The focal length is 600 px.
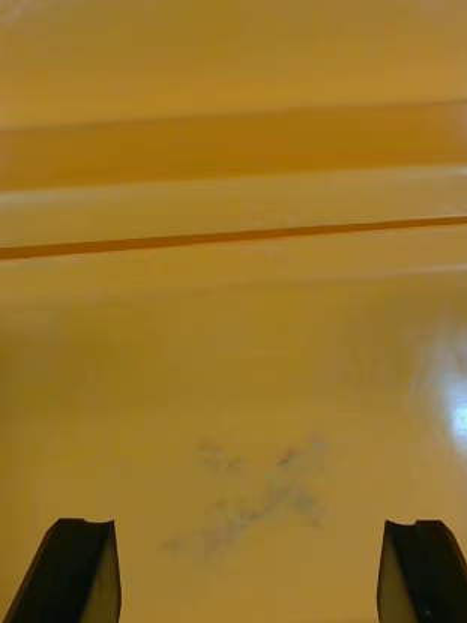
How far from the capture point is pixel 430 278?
0.233 metres

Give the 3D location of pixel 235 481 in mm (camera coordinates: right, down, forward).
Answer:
(1, 76, 277)

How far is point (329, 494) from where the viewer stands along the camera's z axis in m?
0.283

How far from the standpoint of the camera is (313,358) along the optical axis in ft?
0.813

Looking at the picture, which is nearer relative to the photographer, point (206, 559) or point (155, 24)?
point (155, 24)

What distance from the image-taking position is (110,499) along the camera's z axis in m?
0.278

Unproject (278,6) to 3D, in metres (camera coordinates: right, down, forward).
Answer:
(0.015, -0.099, 0.183)

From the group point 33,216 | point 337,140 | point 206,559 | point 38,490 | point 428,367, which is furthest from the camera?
point 206,559

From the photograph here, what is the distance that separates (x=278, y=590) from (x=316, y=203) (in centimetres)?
23.2

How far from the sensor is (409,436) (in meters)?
0.270

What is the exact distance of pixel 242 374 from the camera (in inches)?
9.84

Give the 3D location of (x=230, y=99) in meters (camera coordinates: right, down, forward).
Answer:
(-0.001, -0.072, 0.196)

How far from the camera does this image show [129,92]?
194 mm

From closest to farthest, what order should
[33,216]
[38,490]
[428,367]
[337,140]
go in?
[33,216], [337,140], [428,367], [38,490]

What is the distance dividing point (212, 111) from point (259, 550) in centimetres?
20.9

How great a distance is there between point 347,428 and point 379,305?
0.061m

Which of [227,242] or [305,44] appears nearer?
[227,242]

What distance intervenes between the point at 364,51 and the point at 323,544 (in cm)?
22.7

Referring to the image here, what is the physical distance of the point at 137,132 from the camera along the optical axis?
0.192m

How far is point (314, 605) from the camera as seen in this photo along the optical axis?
31.8 cm

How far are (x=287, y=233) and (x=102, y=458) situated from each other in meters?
0.158

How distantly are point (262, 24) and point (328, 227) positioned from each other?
8.0cm

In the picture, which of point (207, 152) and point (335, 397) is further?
point (335, 397)
